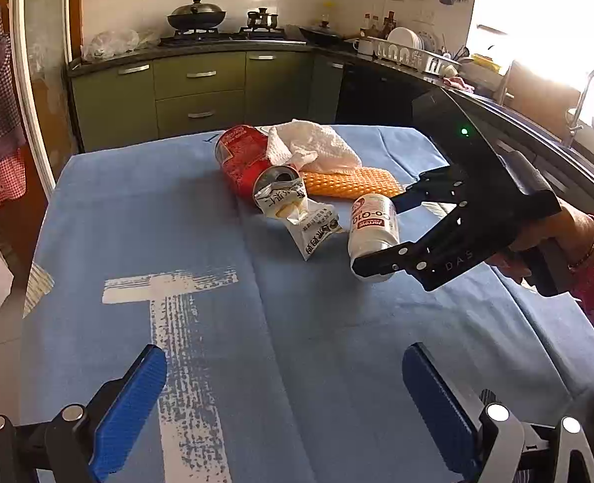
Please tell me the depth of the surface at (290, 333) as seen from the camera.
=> Approx. 0.215 m
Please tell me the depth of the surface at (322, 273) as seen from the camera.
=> Approx. 0.265 m
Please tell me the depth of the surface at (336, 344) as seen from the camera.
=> Approx. 0.213 m
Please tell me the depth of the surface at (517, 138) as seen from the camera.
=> Approx. 0.716 m
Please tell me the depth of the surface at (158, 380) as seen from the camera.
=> Approx. 0.097 m
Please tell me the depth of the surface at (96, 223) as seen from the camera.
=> Approx. 0.279 m
